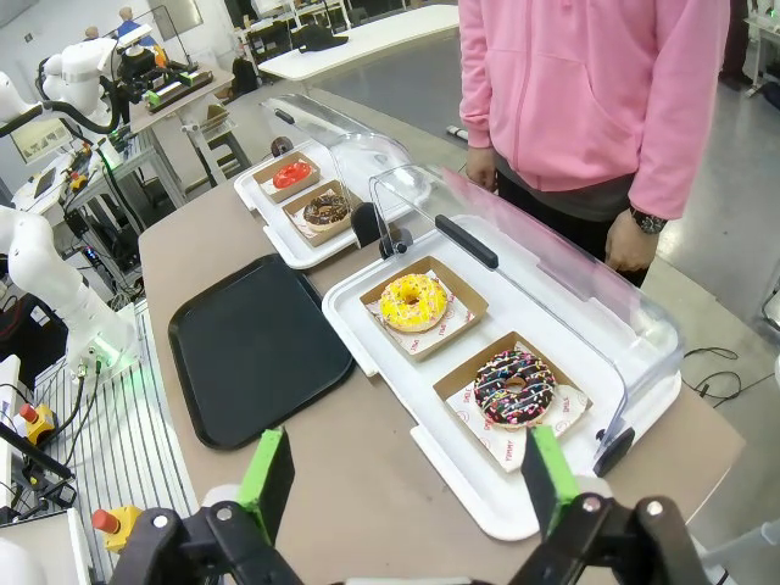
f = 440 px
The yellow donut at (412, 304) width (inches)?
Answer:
3.6
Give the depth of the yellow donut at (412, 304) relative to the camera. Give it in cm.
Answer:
61.7
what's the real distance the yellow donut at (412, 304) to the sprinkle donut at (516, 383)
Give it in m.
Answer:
0.199
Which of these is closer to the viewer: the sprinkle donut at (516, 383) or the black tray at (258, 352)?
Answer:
sprinkle donut
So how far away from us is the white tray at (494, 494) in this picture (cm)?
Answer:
43.2
